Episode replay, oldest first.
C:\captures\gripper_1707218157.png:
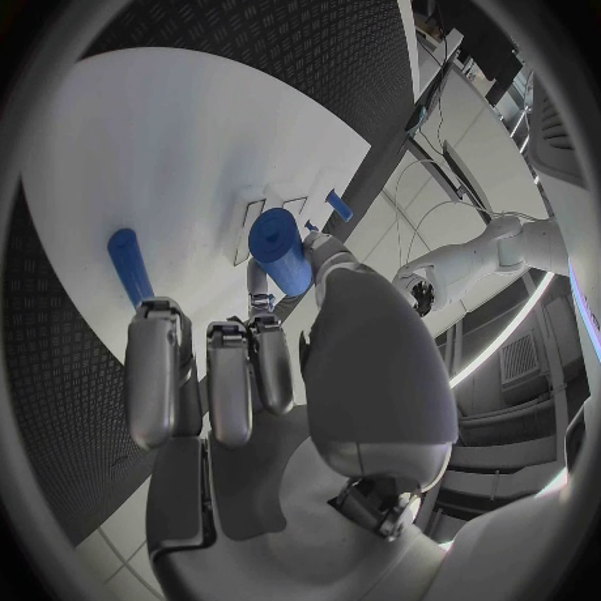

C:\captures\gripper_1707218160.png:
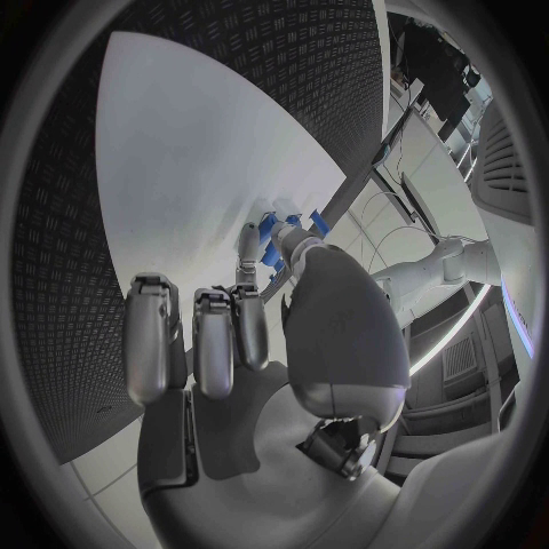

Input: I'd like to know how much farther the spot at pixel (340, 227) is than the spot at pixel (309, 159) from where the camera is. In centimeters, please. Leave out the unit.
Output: 131.6
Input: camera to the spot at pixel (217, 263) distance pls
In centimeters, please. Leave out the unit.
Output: 15.2
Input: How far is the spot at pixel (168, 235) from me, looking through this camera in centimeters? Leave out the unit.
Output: 8.0
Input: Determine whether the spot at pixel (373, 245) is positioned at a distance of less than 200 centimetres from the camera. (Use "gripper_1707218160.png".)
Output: yep
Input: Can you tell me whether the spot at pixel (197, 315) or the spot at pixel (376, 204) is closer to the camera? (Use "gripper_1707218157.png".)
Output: spot at pixel (197, 315)
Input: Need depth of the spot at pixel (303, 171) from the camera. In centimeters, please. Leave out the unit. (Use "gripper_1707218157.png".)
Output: 15.5
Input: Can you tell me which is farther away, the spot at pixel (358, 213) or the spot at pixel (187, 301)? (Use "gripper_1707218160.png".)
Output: spot at pixel (358, 213)
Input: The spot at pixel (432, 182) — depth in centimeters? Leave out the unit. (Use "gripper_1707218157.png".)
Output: 101.5
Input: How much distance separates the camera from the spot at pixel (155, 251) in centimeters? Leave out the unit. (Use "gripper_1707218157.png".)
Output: 7.7
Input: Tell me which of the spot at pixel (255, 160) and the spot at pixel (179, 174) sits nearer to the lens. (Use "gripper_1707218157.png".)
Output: spot at pixel (179, 174)
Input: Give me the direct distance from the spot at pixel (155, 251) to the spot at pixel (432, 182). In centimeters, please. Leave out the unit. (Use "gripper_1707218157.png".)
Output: 159.0
